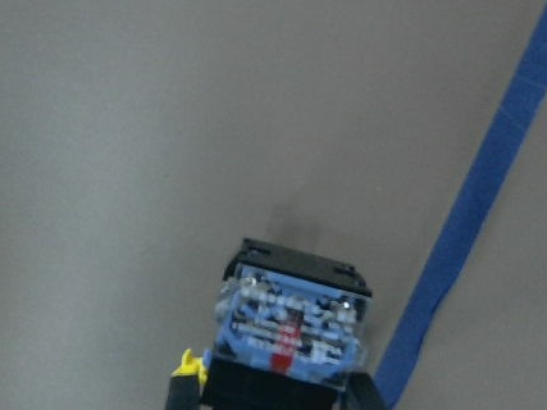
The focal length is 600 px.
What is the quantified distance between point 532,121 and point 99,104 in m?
0.122

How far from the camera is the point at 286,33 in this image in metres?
0.167

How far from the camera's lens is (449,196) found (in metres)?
0.171

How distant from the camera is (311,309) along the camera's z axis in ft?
0.473

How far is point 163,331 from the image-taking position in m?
0.184

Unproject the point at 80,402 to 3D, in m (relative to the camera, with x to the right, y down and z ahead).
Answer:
(-0.063, 0.064, 0.190)

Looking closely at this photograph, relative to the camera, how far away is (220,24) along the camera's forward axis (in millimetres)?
168

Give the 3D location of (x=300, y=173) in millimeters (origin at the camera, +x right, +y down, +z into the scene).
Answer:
(8, -9, 173)

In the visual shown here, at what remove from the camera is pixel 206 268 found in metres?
0.180

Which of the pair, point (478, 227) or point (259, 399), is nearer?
point (259, 399)

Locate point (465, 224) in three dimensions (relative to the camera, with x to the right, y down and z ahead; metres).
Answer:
(0.054, 0.006, 0.172)

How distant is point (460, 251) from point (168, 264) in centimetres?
8.5

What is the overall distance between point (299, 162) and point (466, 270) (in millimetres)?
57

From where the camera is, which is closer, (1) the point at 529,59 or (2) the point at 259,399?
(2) the point at 259,399

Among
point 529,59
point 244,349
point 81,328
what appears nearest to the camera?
point 244,349

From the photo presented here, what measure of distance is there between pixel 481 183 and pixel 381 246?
0.032 m

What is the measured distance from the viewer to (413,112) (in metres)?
0.168

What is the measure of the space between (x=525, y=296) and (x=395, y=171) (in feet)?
0.168

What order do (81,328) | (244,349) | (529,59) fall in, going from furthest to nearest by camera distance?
(81,328) → (529,59) → (244,349)

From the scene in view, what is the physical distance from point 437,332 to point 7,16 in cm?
15.8

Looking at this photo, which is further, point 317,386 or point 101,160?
point 101,160

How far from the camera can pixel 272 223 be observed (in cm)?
17.6

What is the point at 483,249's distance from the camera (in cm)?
17.3
